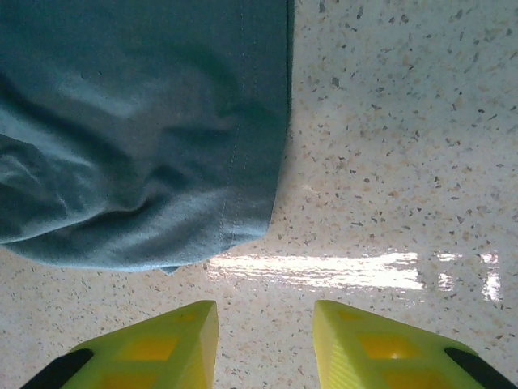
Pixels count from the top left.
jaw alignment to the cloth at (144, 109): 6 centimetres left, then 4 centimetres up.
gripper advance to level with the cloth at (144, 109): 10 centimetres.
